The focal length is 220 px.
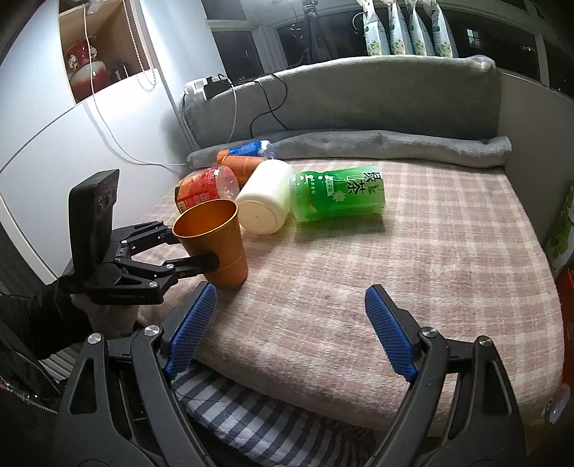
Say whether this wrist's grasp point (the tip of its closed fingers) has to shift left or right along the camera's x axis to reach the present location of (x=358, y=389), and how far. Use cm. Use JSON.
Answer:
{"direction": "right", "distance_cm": 5.3}

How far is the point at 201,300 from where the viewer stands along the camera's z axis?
97 mm

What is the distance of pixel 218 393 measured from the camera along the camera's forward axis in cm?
19.1

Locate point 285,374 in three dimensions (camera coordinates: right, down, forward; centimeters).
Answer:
(-0.2, 12.5, 15.8)

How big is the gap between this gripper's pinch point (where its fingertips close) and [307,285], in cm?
10.0

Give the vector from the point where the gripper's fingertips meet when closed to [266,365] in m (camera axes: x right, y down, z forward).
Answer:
(-0.021, 0.085, 0.039)

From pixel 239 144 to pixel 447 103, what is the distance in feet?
1.631

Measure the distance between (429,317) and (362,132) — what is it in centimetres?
35.1

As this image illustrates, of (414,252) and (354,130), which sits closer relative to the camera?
(414,252)

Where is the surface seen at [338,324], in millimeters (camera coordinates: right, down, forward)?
(44, 87, 182)

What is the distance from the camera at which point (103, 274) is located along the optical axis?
14.2 centimetres

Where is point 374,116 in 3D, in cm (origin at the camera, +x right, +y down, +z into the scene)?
(17.4, -22.5, 38.5)

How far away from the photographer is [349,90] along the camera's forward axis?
0.370 metres

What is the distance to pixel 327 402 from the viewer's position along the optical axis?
0.444ft

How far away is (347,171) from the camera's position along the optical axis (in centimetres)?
26.6

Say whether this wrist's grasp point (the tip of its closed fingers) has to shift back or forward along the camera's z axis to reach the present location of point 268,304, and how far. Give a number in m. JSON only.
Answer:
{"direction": "forward", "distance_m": 0.089}

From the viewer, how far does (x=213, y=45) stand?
25.54 inches

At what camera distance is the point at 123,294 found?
0.139m

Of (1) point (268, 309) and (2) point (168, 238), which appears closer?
(1) point (268, 309)

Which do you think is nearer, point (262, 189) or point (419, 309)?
point (419, 309)

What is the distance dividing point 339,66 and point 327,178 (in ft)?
0.908

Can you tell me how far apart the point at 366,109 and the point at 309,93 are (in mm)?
126

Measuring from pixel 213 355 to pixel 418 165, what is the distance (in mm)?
418

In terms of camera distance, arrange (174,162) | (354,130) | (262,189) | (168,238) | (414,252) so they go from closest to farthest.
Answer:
(414,252) → (168,238) → (262,189) → (354,130) → (174,162)

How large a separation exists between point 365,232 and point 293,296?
4.58 inches

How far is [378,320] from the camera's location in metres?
0.095

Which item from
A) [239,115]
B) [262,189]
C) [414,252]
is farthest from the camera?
[239,115]
